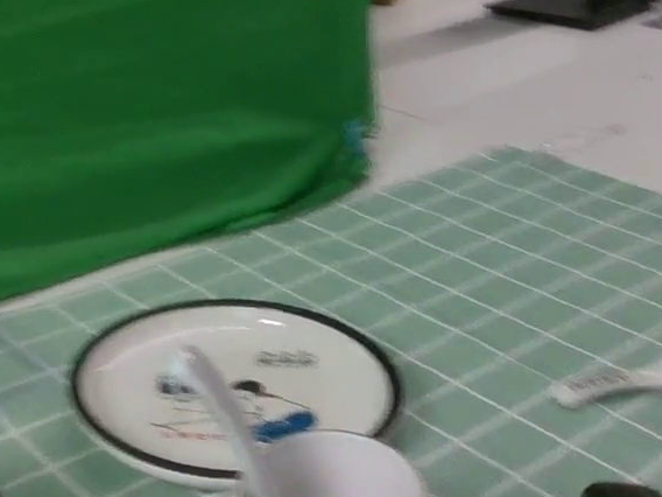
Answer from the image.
the spot at pixel column 163, row 435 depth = 571 mm
Euclidean the spot at pixel column 515, row 399–the spot at pixel column 26, row 162 = 357 mm
camera depth of the spot at pixel column 147, row 44 = 748 mm
distant one of the spot at pixel column 605, row 64, the spot at pixel column 544, row 347 = the spot at pixel column 605, row 64
the spot at pixel column 6, row 257 distance from viewpoint = 711 mm
distance camera to the spot at pixel column 515, row 399 = 644 mm
